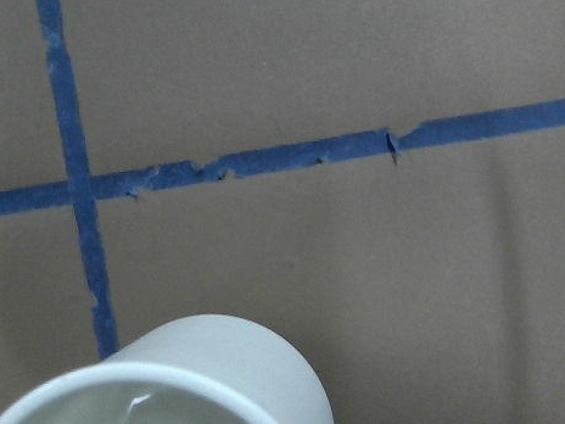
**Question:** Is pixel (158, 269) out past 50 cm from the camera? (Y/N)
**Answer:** N

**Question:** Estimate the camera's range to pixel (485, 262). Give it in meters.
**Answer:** around 0.217 m

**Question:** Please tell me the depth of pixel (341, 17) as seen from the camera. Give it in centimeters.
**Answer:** around 21.6 cm

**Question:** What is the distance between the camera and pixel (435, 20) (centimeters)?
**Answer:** around 21.4 cm

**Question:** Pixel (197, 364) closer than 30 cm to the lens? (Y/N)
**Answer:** Y

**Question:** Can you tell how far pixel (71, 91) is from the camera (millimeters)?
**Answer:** around 226 mm

